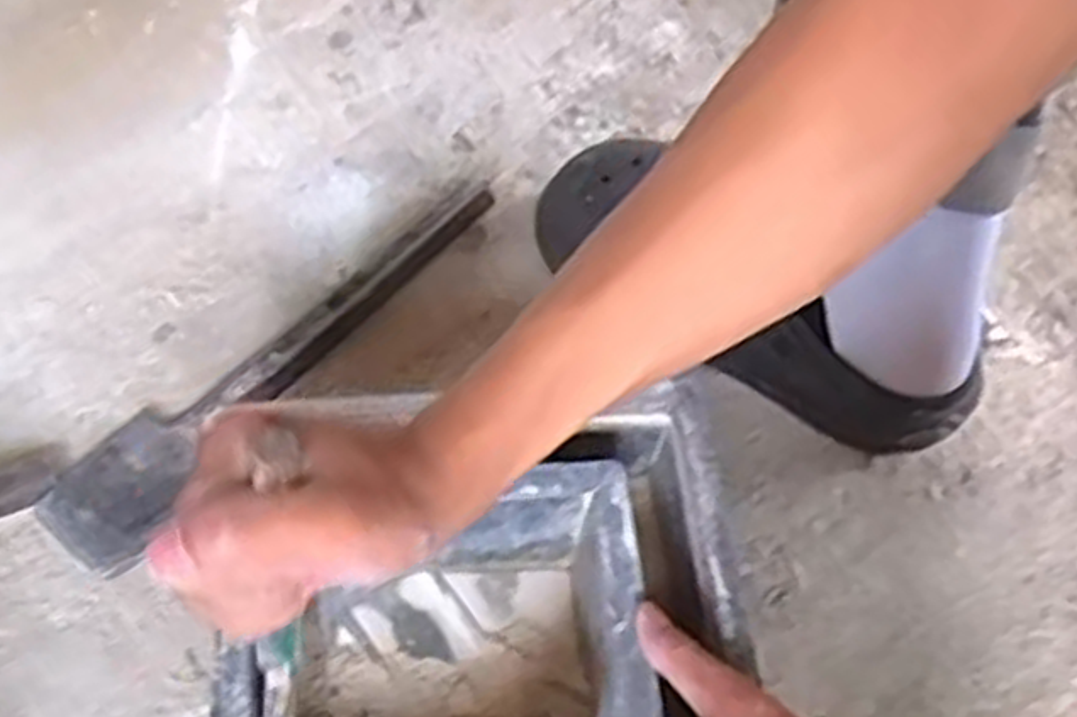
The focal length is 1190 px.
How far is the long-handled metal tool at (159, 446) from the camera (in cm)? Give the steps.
Edge pixels: (92, 571), (480, 186)
Real span across the view ≈ 32.8 cm
Span in pixels = sqrt((480 - 92)^2 + (571 - 186)^2) = 547 px
Distance from the camera = focal length * real span / span in pixels = 1190 * 32.8 / 547 = 71.4 cm
